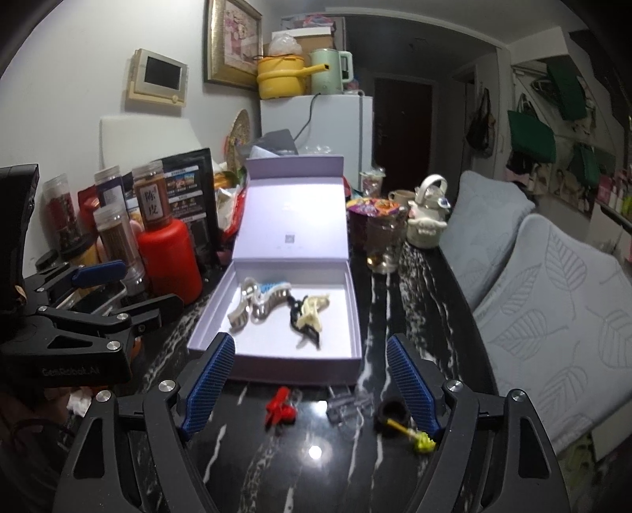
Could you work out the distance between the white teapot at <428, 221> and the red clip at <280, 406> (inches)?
roughly 20.2 inches
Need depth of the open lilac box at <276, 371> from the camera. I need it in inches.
roughly 11.1 inches
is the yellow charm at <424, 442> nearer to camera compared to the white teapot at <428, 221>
yes
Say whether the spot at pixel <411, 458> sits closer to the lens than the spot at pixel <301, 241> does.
yes
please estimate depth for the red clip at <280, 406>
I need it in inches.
roughly 9.6 inches
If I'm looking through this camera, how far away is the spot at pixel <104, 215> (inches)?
roughly 10.2 inches
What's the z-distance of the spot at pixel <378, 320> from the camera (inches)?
roughly 15.5 inches
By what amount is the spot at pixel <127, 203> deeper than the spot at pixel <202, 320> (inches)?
roughly 2.5 inches
